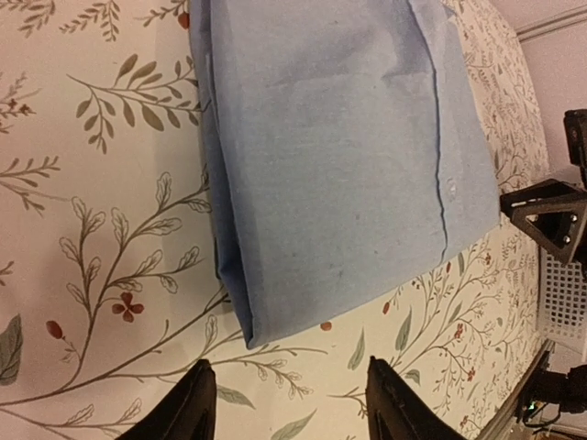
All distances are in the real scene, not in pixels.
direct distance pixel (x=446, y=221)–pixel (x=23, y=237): 224 millimeters
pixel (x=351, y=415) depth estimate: 169 millimeters
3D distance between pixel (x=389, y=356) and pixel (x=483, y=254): 164 millimeters
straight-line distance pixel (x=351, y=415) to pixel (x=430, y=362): 88 millimeters
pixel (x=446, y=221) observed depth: 184 millimeters
